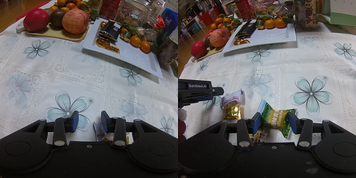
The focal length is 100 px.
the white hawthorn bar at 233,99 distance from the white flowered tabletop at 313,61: 20.3 cm
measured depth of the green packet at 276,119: 14.6 cm
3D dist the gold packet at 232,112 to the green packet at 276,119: 9.9 cm
